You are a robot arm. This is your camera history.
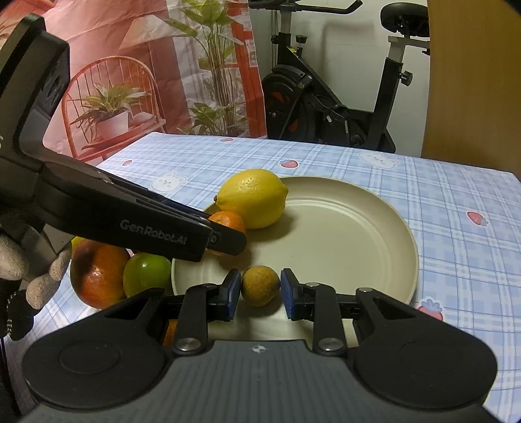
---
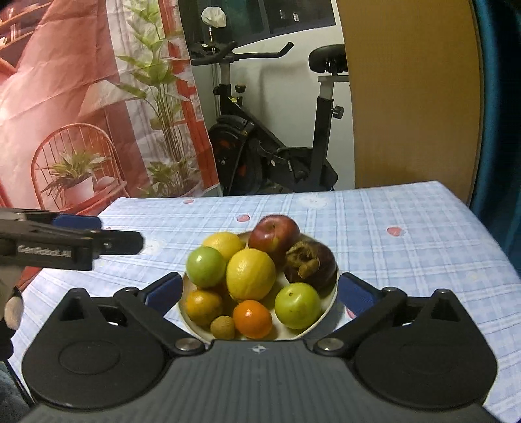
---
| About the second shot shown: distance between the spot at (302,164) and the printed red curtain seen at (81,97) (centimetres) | 101.3 |
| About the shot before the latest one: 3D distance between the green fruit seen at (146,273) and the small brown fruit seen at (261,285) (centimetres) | 8.7 |
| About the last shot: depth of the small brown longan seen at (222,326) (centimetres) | 22.3 |
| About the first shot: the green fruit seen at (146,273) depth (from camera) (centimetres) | 16.3 |
